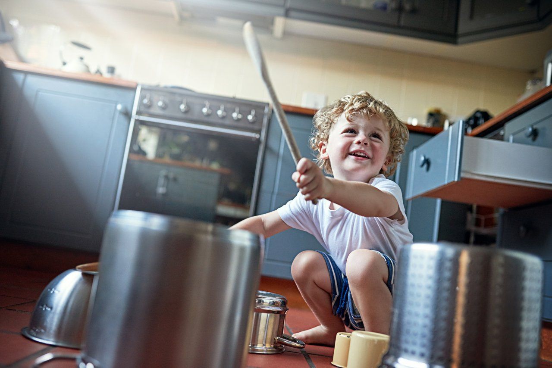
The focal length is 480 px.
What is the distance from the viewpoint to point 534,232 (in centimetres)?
149

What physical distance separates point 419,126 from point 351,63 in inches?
32.7

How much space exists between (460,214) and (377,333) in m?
1.35

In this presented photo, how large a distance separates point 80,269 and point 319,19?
1871 mm

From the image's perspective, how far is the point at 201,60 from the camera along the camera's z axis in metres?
2.66

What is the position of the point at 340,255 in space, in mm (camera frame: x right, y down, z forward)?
(140, 153, 1037)

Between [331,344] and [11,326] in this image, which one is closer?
[11,326]

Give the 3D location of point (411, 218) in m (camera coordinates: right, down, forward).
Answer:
(0.55, 0.14, 1.97)

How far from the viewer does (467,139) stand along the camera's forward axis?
4.19 ft

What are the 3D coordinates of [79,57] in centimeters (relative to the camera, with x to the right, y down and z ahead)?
(-98, -64, 242)

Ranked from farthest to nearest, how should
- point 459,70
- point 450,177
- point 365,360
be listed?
1. point 459,70
2. point 450,177
3. point 365,360

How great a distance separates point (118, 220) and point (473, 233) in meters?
2.11

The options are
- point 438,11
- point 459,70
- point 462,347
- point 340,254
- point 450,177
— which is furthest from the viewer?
point 459,70

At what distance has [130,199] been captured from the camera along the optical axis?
1962 millimetres

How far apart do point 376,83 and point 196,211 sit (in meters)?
1.30

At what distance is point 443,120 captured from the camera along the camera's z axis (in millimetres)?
2576

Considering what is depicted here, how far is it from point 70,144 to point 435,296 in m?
1.83

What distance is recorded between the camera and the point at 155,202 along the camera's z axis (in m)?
2.02

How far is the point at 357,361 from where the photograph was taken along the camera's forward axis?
2.35ft

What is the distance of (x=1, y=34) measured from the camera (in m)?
2.18

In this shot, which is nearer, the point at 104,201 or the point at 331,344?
the point at 331,344

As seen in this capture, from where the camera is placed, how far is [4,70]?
78.5 inches

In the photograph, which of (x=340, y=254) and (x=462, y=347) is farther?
(x=340, y=254)
